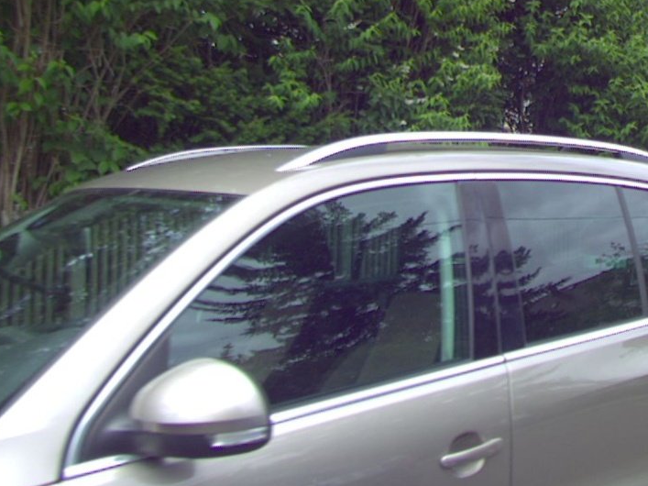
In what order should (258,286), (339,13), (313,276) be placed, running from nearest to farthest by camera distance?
(313,276) < (258,286) < (339,13)

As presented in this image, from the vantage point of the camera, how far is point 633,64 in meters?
7.79

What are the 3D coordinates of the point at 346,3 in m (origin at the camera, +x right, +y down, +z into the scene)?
(0.17, -1.56, 6.13)

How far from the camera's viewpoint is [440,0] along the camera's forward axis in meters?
6.56

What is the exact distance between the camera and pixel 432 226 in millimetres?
2437

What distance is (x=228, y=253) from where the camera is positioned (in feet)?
11.1

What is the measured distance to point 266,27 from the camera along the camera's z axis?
6849 millimetres

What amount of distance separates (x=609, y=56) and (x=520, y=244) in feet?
18.9

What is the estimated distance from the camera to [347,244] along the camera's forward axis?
9.53 feet

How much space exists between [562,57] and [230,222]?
19.6ft

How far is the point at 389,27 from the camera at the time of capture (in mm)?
6789

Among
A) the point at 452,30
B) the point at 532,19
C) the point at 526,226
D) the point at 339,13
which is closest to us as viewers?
the point at 526,226

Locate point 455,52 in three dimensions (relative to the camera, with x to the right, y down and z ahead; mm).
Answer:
(1006, -1398, 6804)

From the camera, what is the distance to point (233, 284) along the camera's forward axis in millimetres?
3453

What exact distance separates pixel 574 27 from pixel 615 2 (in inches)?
27.3

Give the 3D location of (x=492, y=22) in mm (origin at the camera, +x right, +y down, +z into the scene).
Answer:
(1331, -1668, 6965)

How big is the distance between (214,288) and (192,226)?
1.41 meters

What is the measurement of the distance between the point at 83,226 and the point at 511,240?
3.58ft

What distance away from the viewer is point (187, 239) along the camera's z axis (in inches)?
75.1

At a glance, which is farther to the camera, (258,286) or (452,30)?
(452,30)

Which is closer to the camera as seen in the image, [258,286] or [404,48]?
[258,286]

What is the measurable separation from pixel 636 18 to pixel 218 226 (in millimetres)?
7156

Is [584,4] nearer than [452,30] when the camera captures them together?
No
